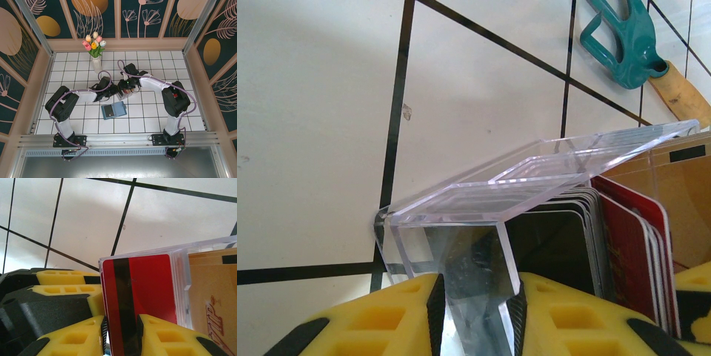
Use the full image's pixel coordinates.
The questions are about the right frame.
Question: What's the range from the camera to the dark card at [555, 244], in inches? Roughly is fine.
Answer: 3

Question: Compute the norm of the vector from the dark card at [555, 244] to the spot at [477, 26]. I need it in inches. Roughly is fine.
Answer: 4

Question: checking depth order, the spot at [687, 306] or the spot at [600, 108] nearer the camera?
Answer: spot at [687, 306]

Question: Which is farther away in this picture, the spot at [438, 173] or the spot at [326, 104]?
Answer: spot at [438, 173]

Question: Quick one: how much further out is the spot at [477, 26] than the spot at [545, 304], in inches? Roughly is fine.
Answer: 2

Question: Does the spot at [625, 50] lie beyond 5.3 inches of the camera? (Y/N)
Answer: Y

